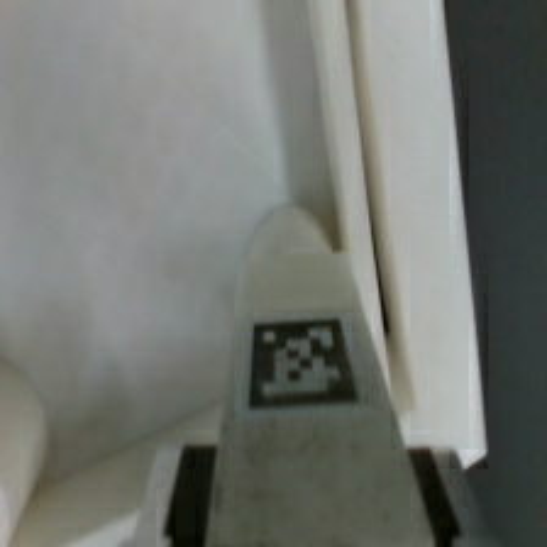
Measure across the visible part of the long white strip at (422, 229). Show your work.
Physical size: about 2.2 cm
Edges: (381, 234), (462, 226)
Size in pixels = sqrt((462 - 381)^2 + (234 - 226)^2) = 81 px
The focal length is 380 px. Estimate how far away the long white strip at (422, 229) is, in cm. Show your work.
Distance from the camera = focal length * physical size / size in pixels = 380 * 2.2 / 81 = 10.3 cm
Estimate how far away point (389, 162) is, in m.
0.104
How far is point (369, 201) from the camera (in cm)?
10.8
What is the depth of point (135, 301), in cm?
13.7
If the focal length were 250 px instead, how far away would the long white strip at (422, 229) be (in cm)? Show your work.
Distance from the camera = focal length * physical size / size in pixels = 250 * 2.2 / 81 = 6.8 cm
